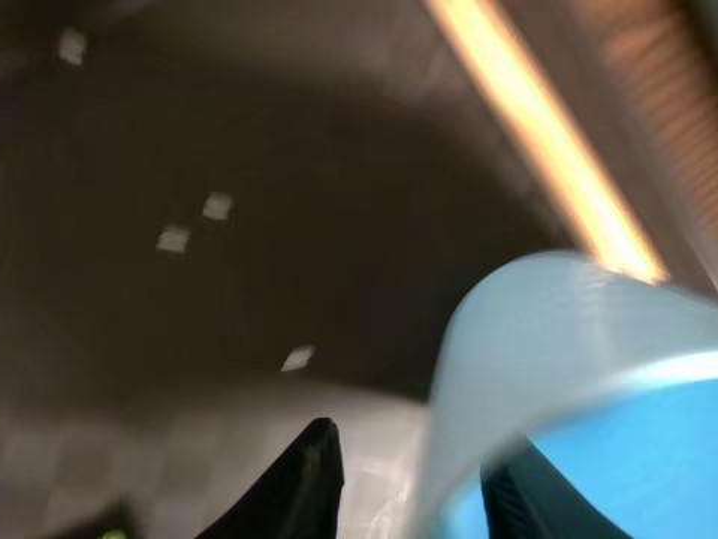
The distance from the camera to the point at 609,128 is 14 cm.
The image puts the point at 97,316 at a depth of 13 cm.
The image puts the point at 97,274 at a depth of 13 cm.
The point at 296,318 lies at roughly 13 cm from the camera.
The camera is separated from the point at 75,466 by 13 cm.
